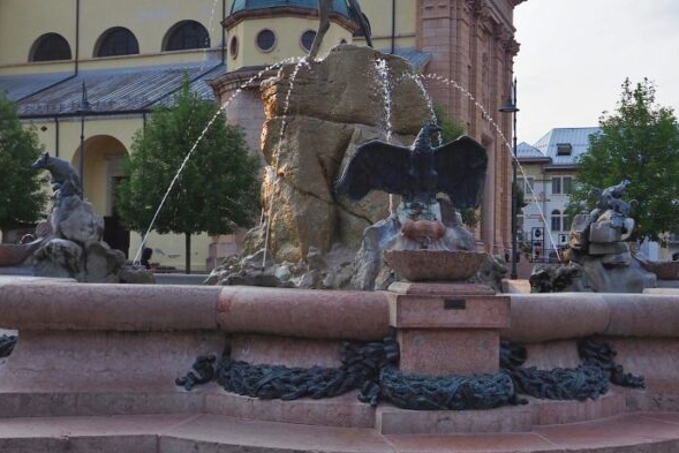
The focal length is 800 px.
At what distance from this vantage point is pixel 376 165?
7.14m

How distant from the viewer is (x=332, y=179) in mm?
9896

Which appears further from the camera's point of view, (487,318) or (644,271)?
(644,271)

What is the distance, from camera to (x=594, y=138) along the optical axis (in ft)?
129

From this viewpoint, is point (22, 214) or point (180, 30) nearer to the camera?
point (22, 214)

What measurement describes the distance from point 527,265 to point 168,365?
28.4 m

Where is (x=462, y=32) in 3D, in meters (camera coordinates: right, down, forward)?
(6.00, -9.41, 38.64)

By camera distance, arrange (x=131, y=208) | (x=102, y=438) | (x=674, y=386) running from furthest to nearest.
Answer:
(x=131, y=208)
(x=674, y=386)
(x=102, y=438)

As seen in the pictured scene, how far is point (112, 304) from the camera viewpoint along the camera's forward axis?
6.49m

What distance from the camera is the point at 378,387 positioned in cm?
606

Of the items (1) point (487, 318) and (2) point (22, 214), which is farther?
(2) point (22, 214)

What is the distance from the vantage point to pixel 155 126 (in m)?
31.5

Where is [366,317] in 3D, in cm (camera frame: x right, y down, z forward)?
(21, 69, 613)

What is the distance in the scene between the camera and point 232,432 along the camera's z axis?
5981 mm

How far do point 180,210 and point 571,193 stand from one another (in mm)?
18848

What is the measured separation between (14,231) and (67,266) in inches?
1168

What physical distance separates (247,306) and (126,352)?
1130 millimetres

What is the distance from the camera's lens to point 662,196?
37059mm

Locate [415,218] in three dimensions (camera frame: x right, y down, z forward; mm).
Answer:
(664, -70, 6946)

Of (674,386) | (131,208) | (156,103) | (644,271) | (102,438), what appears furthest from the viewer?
(156,103)

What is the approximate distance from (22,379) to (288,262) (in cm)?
376

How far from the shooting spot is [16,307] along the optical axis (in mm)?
6490

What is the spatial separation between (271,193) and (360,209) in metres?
1.20
